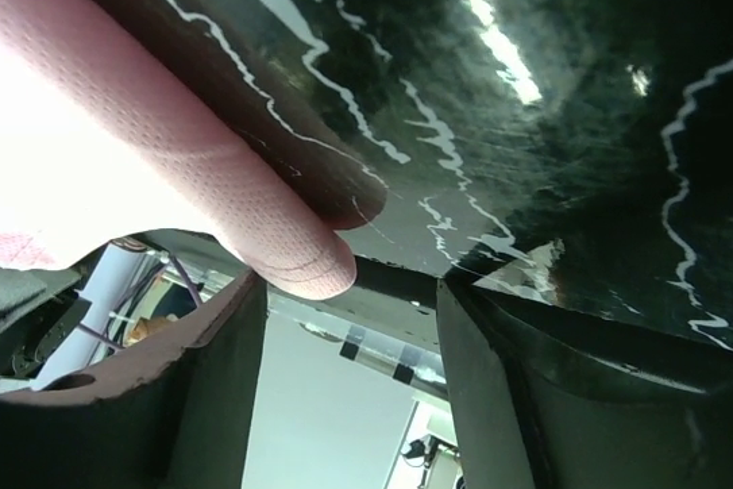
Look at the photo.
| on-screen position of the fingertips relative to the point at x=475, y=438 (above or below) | above |
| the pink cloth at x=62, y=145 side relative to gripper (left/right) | left |
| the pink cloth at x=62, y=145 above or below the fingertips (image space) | above |
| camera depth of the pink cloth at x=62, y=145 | 10.5 cm |
